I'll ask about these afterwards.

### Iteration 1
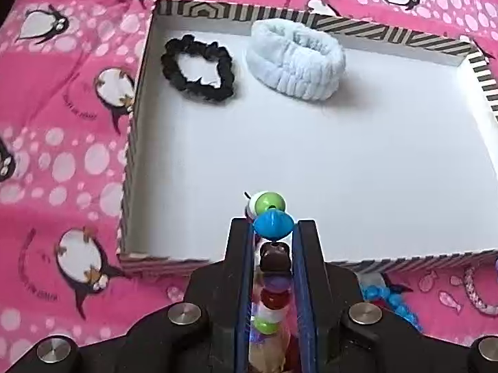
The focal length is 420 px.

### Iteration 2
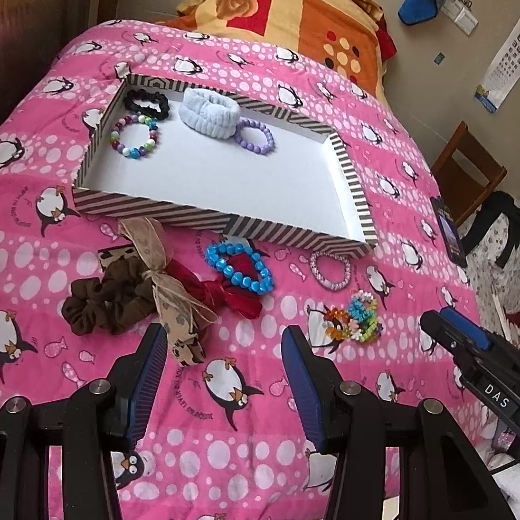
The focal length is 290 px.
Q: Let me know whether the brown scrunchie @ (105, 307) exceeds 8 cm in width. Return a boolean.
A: false
